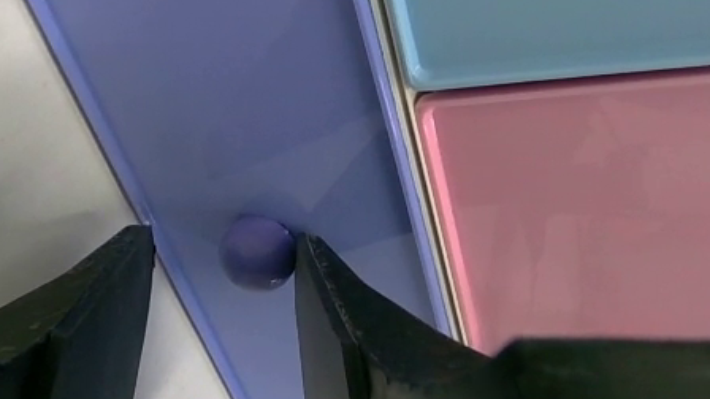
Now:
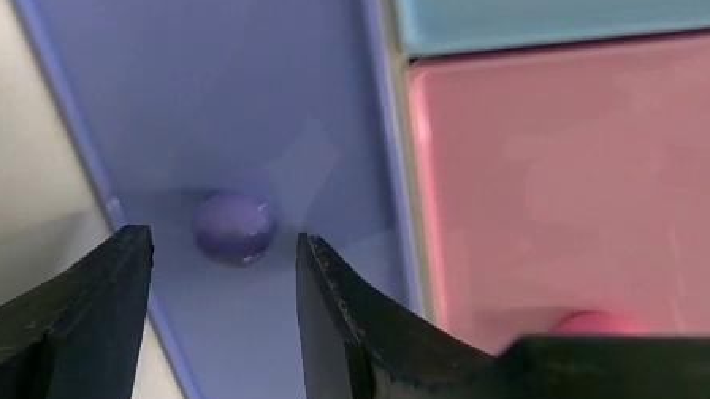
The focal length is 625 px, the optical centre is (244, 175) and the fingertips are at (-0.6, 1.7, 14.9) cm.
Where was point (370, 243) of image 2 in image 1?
[392, 259]
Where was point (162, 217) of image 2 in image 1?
[190, 230]
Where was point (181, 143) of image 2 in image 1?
[202, 156]
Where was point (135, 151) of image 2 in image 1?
[164, 167]
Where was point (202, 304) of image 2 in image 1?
[236, 313]
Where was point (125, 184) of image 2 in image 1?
[157, 198]
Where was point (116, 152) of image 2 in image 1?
[147, 168]
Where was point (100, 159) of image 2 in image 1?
[132, 172]
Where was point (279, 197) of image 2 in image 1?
[298, 211]
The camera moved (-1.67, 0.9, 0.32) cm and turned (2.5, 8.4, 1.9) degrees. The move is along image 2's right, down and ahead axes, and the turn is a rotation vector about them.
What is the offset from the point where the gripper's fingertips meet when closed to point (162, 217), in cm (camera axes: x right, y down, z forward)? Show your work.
Match in image 1: (190, 230)
Lens distortion: small
With the camera's turn undone = (190, 230) rotated by (-2.5, -8.4, -1.9) degrees = (98, 263)
Parallax in x = 98 − 162 = -64 px
Pixels from centre = 98 − 244 = -146 px
Depth = (focal length × move right − pixels from centre × move ahead) ÷ parallax = (625 × (-1.67) − (-146) × 0.32) ÷ (-64) = (-1043.75 − (-46.72)) ÷ (-64) = -997.03 ÷ (-64) = 15.6 cm
Right of the camera = (x − centre x) × depth ÷ focal length = (162 − 244) × 15.6 ÷ 625 = -2.0 cm
Down from the camera = (y − centre y) × depth ÷ focal length = (217 − 175) × 15.6 ÷ 625 = 1.0 cm
Offset = (right, down, depth) − fingertips = (-2.0, 1.0, 15.6) − (-0.6, 1.7, 14.9) = (-1.4, -0.7, 0.7) cm
Between the fingers? maybe
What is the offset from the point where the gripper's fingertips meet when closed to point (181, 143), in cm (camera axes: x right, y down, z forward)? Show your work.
Match in image 1: (202, 156)
Lens distortion: small
With the camera's turn undone = (202, 156) rotated by (-2.5, -8.4, -1.9) degrees = (108, 186)
Parallax in x = 108 − 181 = -73 px
Pixels from centre = 108 − 244 = -136 px
Depth = (focal length × move right − pixels from centre × move ahead) ÷ parallax = (625 × (-1.67) − (-136) × 0.32) ÷ (-73) = (-1043.75 − (-43.52)) ÷ (-73) = -1000.23 ÷ (-73) = 13.7 cm
Right of the camera = (x − centre x) × depth ÷ focal length = (181 − 244) × 13.7 ÷ 625 = -1.4 cm
Down from the camera = (y − centre y) × depth ÷ focal length = (143 − 175) × 13.7 ÷ 625 = -0.7 cm
Offset = (right, down, depth) − fingertips = (-1.4, -0.7, 13.7) − (-0.6, 1.7, 14.9) = (-0.8, -2.4, -1.2) cm
Between the fingers? no
